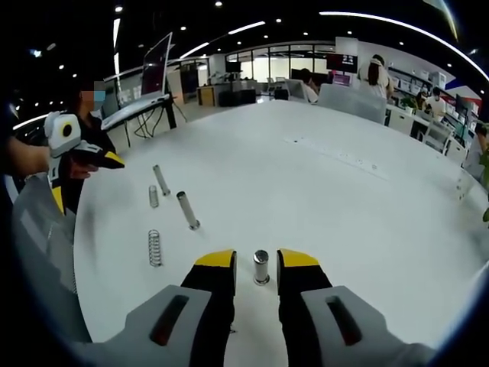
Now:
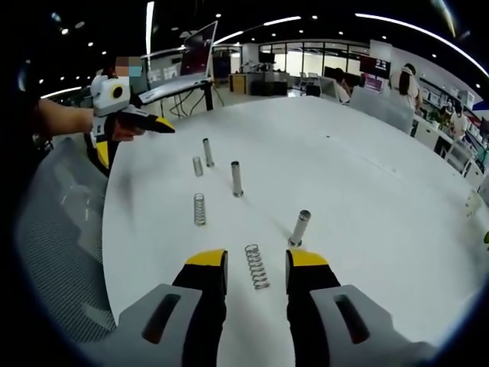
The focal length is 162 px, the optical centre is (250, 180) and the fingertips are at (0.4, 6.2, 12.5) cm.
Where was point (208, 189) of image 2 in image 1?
[163, 223]
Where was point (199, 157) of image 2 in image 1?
[154, 185]
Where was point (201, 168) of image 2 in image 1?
[156, 198]
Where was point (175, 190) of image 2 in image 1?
[131, 226]
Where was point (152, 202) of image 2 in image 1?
[111, 241]
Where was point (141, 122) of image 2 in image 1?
[93, 159]
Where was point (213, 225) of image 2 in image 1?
[170, 264]
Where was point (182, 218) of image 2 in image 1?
[139, 258]
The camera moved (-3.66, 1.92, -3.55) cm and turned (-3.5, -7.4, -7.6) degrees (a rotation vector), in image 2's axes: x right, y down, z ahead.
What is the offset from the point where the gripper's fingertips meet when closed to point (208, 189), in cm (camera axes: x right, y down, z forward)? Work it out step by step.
Same point in image 1: (163, 223)
Lens distortion: too large to triangulate
Depth ≈ 26.3 cm
Right of the camera ≈ -7.1 cm
Down from the camera ≈ 1.5 cm
Offset = (right, down, depth) − fingertips = (-7.1, 1.5, 26.3) − (0.4, 6.2, 12.5) = (-7.5, -4.7, 13.8) cm
Between the fingers? no
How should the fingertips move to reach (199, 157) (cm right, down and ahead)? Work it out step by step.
Same point in image 1: (154, 185)
Lens distortion: too large to triangulate
Depth ≈ 32.6 cm
Right of the camera ≈ -10.9 cm
Down from the camera ≈ -5.0 cm
Offset = (right, down, depth) − fingertips = (-10.9, -5.0, 32.6) − (0.4, 6.2, 12.5) = (-11.3, -11.2, 20.1) cm
Between the fingers? no
